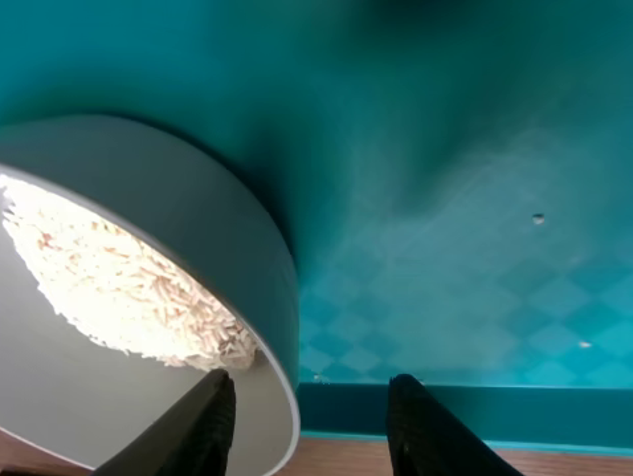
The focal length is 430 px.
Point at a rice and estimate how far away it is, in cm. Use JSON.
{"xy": [113, 285], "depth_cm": 13.3}
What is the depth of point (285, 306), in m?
0.100
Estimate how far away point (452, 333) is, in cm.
13.6
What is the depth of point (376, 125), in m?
0.100
